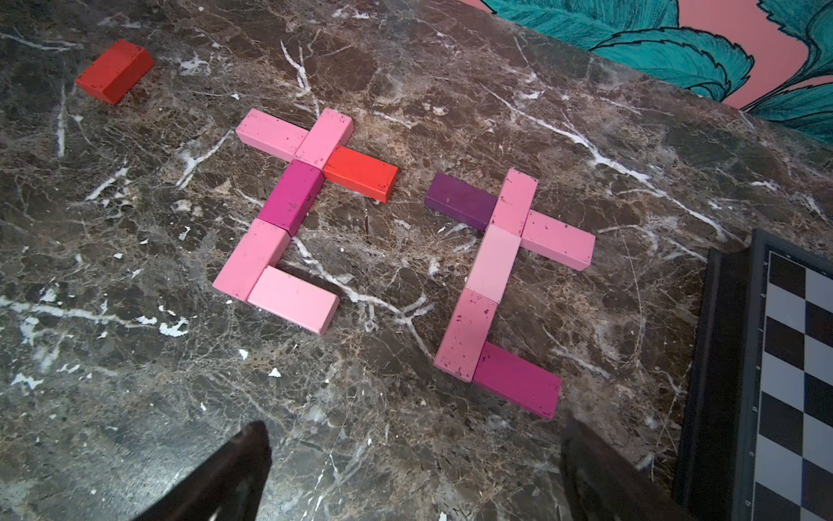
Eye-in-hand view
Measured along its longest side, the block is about 2.5 inches.
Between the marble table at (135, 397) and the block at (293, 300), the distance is 4.8 inches.
